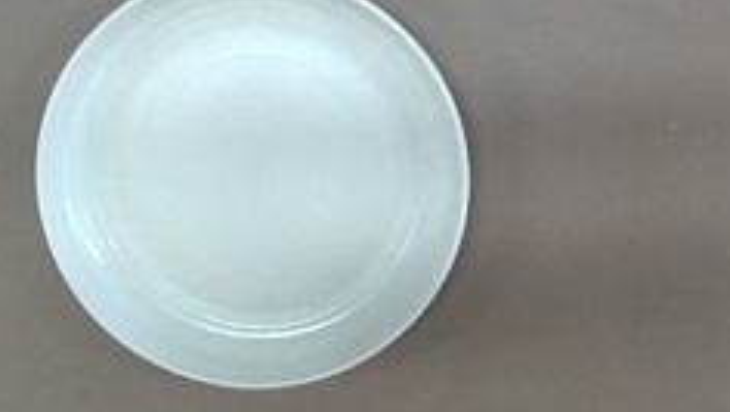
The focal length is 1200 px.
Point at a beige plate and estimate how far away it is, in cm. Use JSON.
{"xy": [249, 178], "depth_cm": 56.9}
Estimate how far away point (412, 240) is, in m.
0.565
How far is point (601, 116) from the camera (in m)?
0.569
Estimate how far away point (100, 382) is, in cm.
58.8
